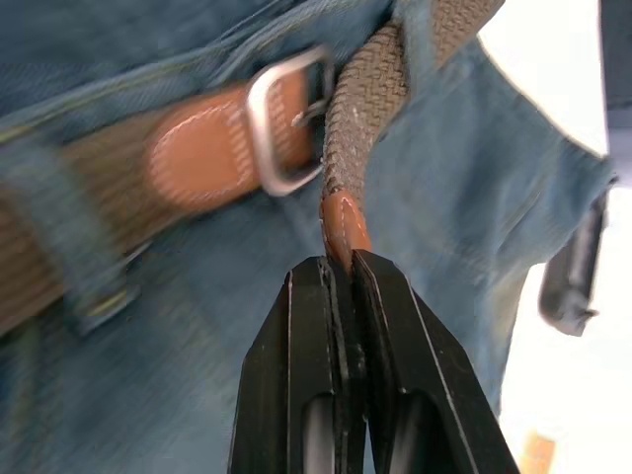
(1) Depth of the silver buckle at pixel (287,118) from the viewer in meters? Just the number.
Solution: 0.137
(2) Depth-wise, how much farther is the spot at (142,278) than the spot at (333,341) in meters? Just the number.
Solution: 0.049
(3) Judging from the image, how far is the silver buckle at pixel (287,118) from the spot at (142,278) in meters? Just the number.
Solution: 0.072
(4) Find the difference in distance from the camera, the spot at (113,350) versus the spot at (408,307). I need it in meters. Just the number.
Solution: 0.042
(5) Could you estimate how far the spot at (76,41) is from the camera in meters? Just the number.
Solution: 0.099
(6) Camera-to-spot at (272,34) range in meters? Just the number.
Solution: 0.131
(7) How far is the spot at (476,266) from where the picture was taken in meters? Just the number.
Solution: 0.244
